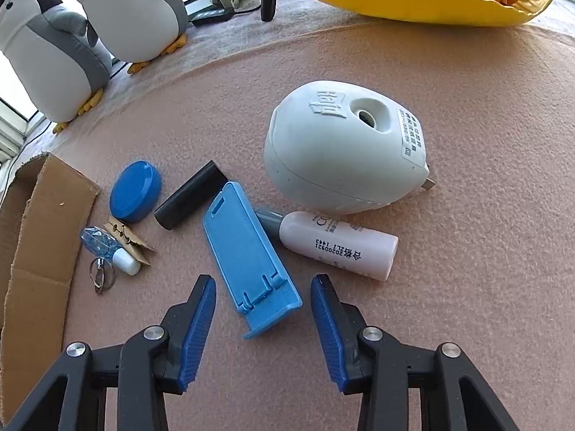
I'm wondering whether the small bottle at x=347, y=246 is less wide than 3 centimeters.
(1) No
(2) Yes
2
Out of the small bottle at x=347, y=246 and the blue round lid at x=135, y=193, which is closer in?
(1) the blue round lid
(2) the small bottle
2
